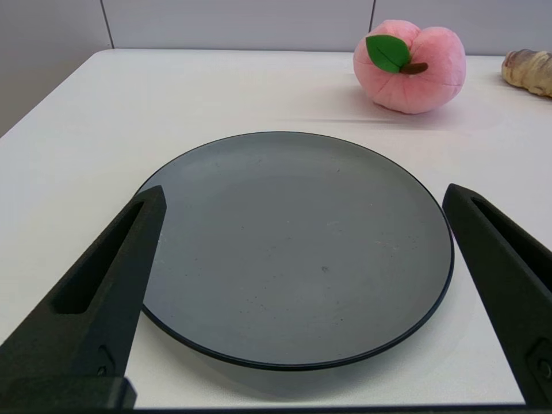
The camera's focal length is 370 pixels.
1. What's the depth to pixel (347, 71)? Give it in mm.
530 mm.
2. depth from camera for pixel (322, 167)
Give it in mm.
322 mm.
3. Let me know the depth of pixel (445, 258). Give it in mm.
235 mm.
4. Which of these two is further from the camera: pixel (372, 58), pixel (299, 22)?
Pixel (299, 22).
